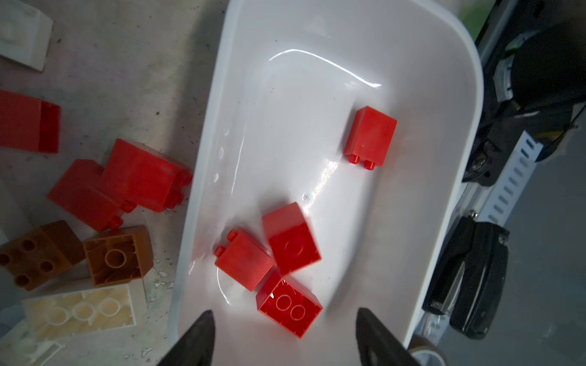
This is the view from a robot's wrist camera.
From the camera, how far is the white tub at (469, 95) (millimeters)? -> 131
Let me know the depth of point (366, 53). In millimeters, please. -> 153
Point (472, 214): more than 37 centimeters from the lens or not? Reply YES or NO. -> NO
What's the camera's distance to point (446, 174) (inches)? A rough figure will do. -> 6
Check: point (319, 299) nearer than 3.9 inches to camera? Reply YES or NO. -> NO
